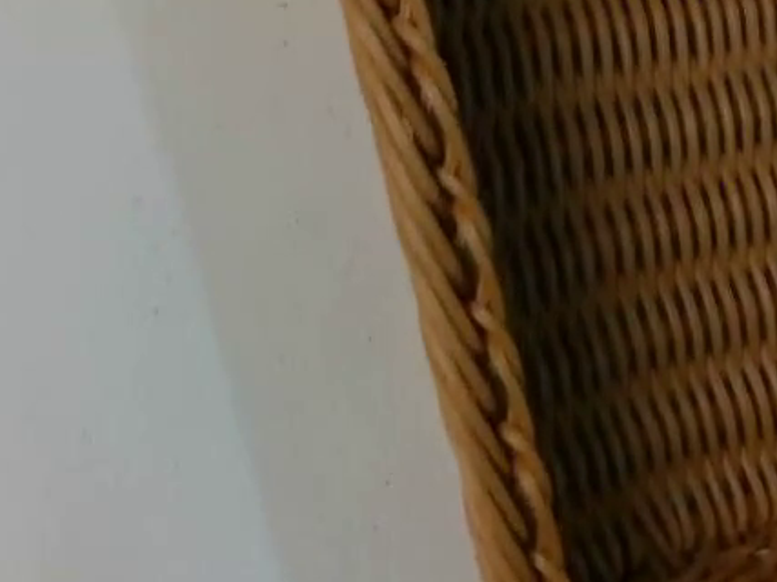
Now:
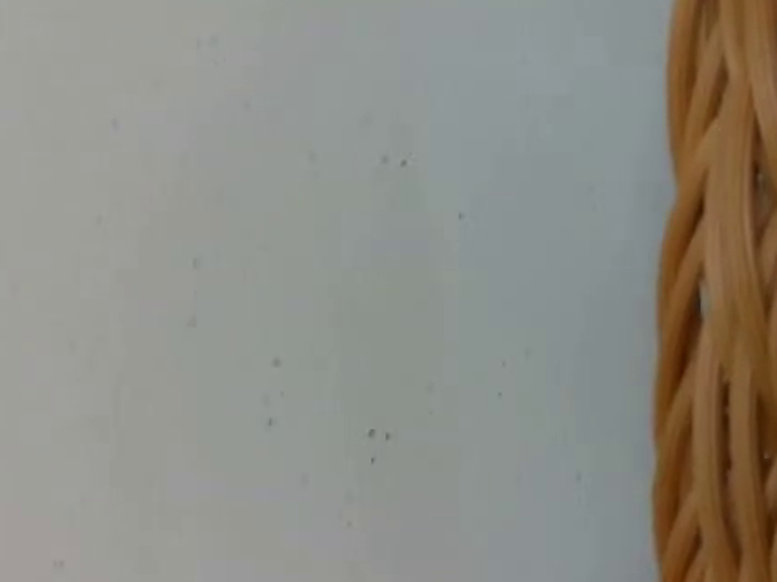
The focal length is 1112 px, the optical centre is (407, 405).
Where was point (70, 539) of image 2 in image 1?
[136, 176]
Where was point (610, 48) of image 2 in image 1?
out of view
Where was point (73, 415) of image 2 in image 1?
[113, 75]
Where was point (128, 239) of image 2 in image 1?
out of view
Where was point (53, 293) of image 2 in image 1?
out of view
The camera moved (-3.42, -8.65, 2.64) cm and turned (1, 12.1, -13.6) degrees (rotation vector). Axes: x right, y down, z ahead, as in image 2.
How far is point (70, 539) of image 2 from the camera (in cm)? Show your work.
Match in image 1: (136, 176)
Lens distortion: small
Without the rotation = (136, 176) rotated by (-1, -12.1, 13.6) degrees = (-60, 90)
Shift in y = 90 - 539 = -449 px
Pixels from centre = 90 - 405 = -315 px
Depth = (focal length · move down - pixels from centre · move ahead) / shift = (1112 · (-8.65) - (-315) · 2.64) / (-449) = (-9618.8 - (-831.6)) / (-449) = -8787.2 / (-449) = 19.6 cm
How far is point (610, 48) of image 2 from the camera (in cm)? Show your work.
Match in image 1: out of view, so can't triangulate
Depth ≈ 24.8 cm
